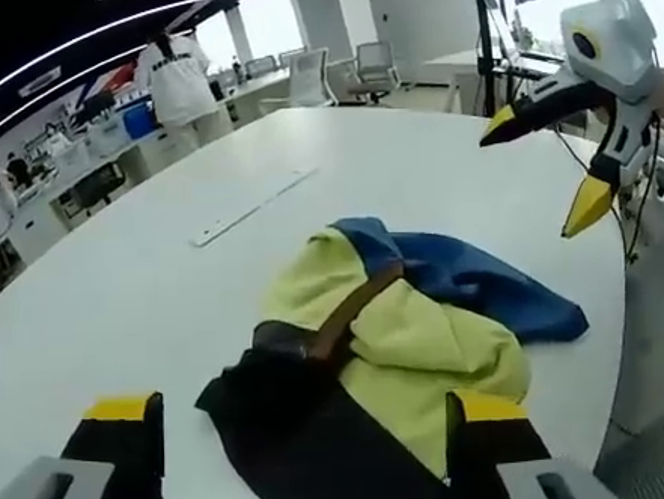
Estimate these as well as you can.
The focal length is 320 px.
Between the white table located at <109, 300> and the thin white strip located at <252, 205>, the lens is nearest to the white table.
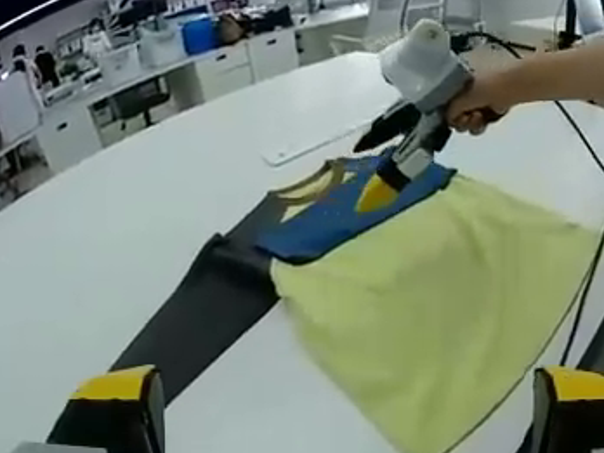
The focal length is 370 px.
Between point <226, 80> and the yellow T-shirt located at <443, 299>, the lens is nearest to the yellow T-shirt located at <443, 299>.
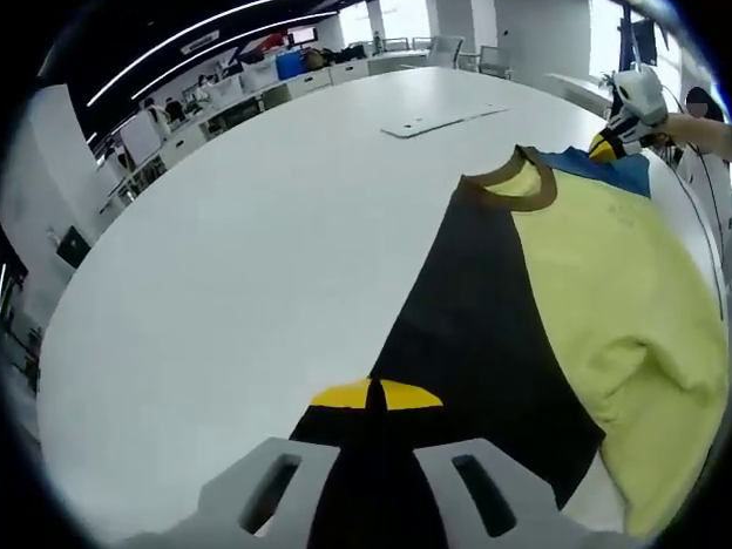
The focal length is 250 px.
Between the broad white table located at <259, 259> and the shirt located at <575, 284>, the lens is nearest to the shirt.
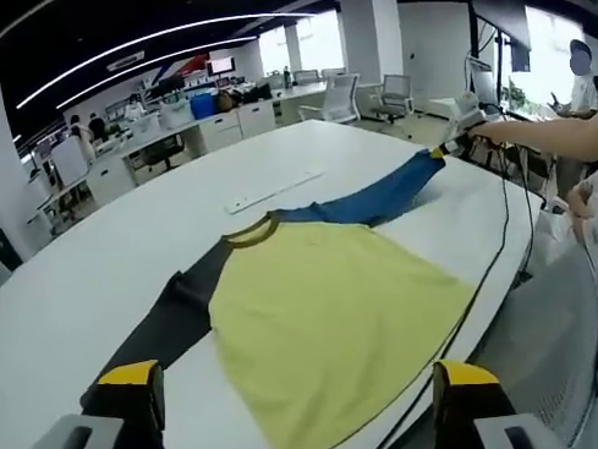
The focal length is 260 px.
Between point <422, 330> and point <226, 91>, the lens is nearest to point <422, 330>.
